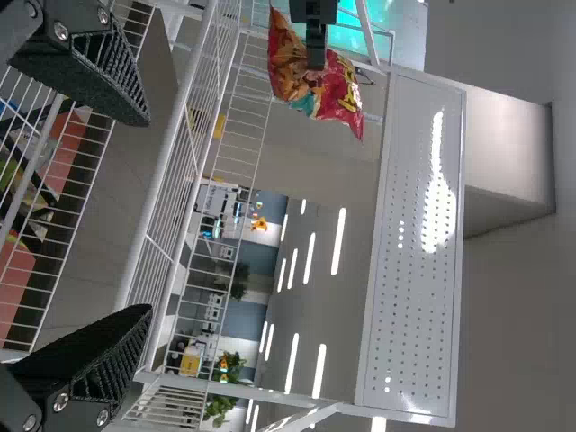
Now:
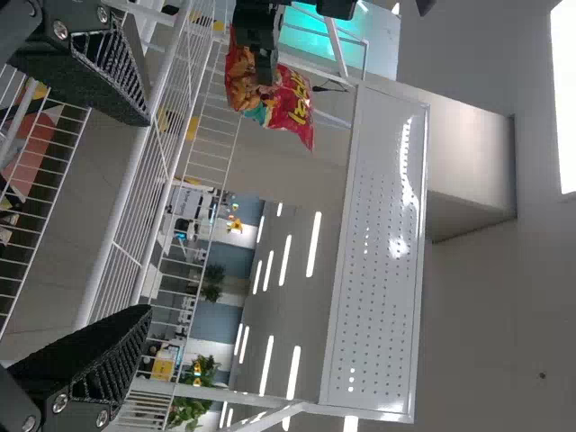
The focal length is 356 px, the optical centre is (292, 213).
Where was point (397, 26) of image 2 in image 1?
[424, 15]
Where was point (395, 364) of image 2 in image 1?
[434, 364]
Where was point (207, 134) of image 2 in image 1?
[234, 133]
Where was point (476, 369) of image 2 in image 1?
[512, 370]
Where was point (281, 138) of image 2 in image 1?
[308, 135]
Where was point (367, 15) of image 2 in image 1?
[390, 7]
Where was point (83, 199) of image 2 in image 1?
[114, 195]
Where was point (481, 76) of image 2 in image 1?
[515, 64]
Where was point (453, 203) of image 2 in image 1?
[486, 198]
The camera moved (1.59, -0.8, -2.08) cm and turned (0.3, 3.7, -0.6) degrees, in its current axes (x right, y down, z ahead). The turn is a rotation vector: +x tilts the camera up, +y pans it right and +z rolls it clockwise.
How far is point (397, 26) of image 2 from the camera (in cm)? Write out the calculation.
Match in image 1: (424, 15)
Lens distortion: small
With the camera's turn undone = (424, 15) rotated by (-0.3, -3.7, 0.6) degrees = (400, 23)
Parallax in x = 400 - 397 = 3 px, too small to triangulate
Depth by eye ≈ 235.1 cm
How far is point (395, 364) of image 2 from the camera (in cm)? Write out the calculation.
Match in image 1: (434, 364)
Lens distortion: small
With the camera's turn undone = (434, 364) rotated by (-0.3, -3.7, 0.6) degrees = (407, 364)
Parallax in x = 407 - 395 = 12 px
Pixels from centre = 407 - 292 = 115 px
Depth = (focal length × move right - pixels from centre × move ahead) / parallax = (356 × 1.59 - 115 × (-2.08)) / 12 = (566.04 - (-239.2)) / 12 = 805.24 / 12 = 67.1 cm
